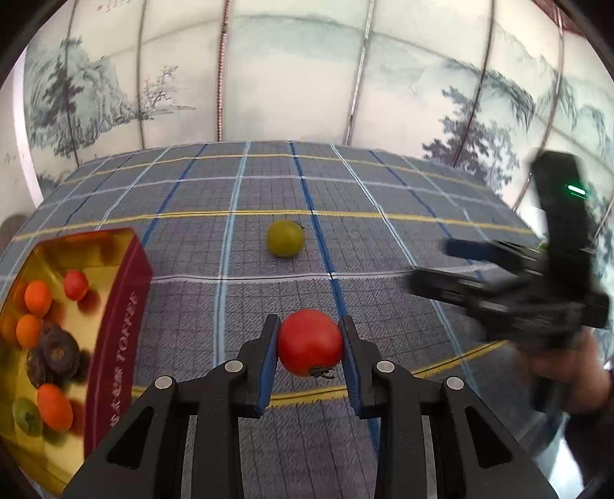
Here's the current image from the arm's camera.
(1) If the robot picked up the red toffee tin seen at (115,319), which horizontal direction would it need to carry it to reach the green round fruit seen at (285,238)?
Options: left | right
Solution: right
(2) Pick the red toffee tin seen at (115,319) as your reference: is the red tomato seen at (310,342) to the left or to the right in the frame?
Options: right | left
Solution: right
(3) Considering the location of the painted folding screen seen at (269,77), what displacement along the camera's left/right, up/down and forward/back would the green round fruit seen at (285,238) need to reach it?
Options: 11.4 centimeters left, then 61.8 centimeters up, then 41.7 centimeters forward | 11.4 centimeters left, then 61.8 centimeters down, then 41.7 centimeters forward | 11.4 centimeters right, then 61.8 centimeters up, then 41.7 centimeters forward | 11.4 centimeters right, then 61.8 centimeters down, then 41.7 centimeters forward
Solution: 11.4 centimeters left, then 61.8 centimeters up, then 41.7 centimeters forward
